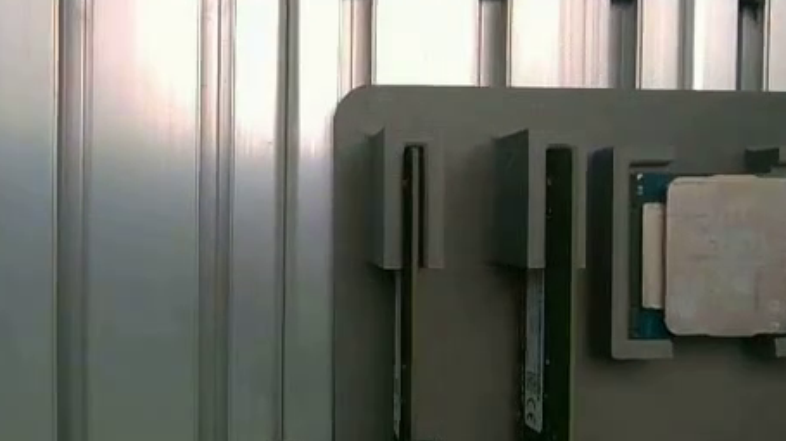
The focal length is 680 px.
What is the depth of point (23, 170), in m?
0.190
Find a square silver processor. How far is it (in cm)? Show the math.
Location: (733, 225)
Opposite edges: (732, 175), (732, 336)
Apparent size = 336 - 175 = 161 px
Real size ≈ 4.4 cm
Depth = focal length · real size / apparent size = 680 · 4.4 / 161 = 18.6 cm
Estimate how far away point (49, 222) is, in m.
0.190
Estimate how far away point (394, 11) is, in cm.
19.6
